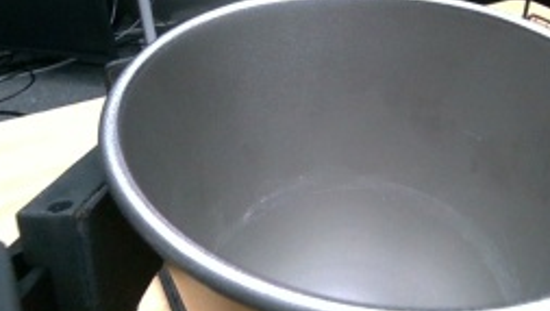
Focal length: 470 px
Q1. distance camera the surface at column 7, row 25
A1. 63.3 inches

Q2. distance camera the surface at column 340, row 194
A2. 4.7 inches

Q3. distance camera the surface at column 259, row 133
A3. 4.0 inches

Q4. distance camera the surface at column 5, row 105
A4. 62.5 inches

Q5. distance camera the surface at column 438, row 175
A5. 4.2 inches

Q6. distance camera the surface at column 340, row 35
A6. 3.8 inches

